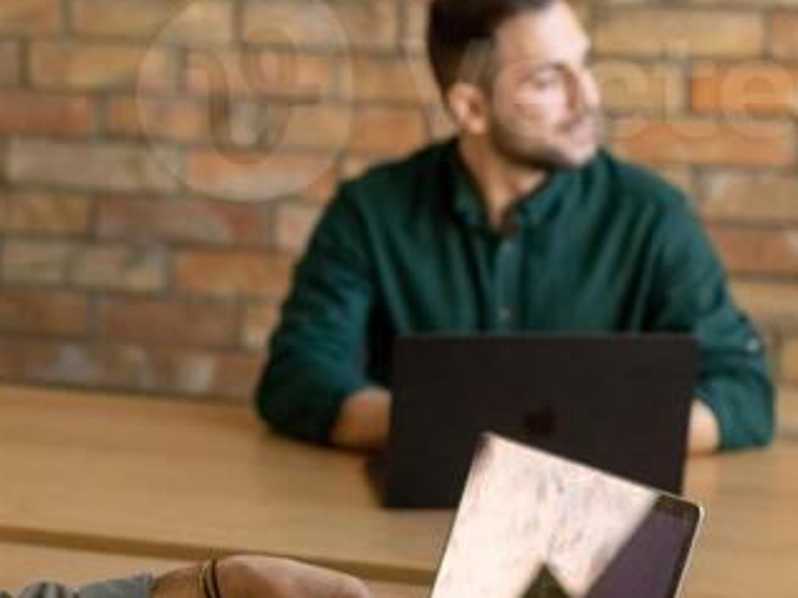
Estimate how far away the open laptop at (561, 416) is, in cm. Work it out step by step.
Opposite edges: (390, 422), (691, 418)
Physical size ~ 33.5 cm
Size in pixels = sqrt((691 - 390)**2 + (422 - 418)**2) = 301 px
Focal length ~ 2770 px
Depth = focal length * physical size / size in pixels = 2770 * 33.5 / 301 = 308.3 cm
